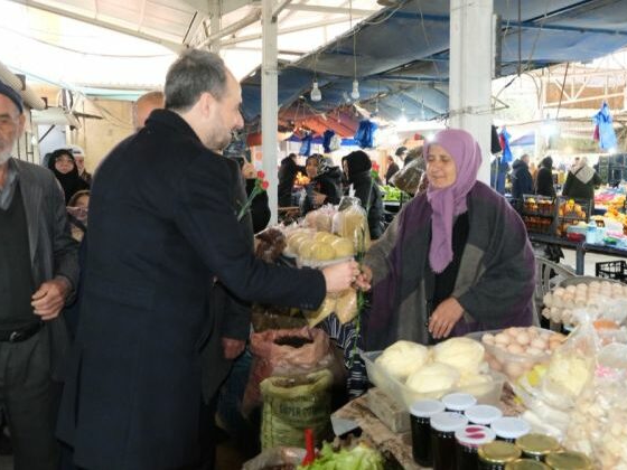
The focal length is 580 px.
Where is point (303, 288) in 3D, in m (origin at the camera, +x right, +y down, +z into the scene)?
(-0.03, 0.18, 1.99)

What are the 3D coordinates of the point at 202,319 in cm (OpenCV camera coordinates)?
(-39, 30, 206)

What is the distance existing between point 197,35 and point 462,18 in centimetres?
1064

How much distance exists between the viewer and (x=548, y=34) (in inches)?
217

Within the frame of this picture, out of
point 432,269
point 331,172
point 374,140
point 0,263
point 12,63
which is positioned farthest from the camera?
point 12,63

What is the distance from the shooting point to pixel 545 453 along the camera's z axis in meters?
1.31

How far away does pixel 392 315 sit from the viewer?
3002mm

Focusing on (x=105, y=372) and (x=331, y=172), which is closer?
(x=105, y=372)

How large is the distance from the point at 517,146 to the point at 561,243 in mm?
15526

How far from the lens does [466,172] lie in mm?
2809

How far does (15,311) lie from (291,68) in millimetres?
5986

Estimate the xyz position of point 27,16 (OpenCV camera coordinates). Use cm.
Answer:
(-644, -493, 1340)

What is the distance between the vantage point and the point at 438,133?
2901 mm

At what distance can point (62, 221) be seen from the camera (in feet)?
9.05

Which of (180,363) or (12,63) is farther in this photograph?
(12,63)

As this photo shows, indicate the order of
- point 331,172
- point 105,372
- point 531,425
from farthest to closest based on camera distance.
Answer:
point 331,172 → point 105,372 → point 531,425

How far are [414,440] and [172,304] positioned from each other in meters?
0.89

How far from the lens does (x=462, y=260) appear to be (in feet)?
9.10

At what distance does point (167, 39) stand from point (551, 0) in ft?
34.7

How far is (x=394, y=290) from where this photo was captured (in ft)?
9.88

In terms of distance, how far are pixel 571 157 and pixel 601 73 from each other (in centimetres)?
414

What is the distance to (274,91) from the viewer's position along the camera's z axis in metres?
7.26

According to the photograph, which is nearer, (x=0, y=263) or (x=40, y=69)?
(x=0, y=263)
